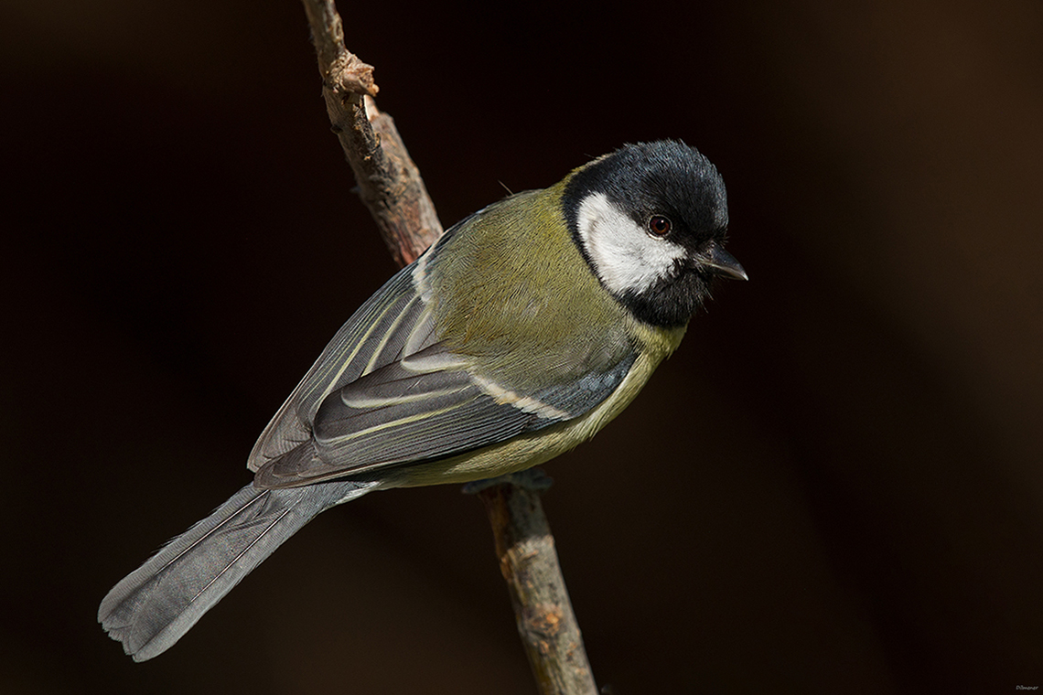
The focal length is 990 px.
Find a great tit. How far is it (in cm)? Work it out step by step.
Position in the image: (463, 365)
Endpoints: (103, 625), (719, 182)
Span in the image = sqrt((719 - 103)**2 + (625 - 182)**2) = 759 px
Physical span ~ 13.0 cm
Distance = focal length * physical span / span in the image = 990 * 13.0 / 759 = 17.0 cm
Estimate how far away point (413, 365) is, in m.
0.167
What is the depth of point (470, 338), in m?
0.168
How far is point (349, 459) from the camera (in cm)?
15.9
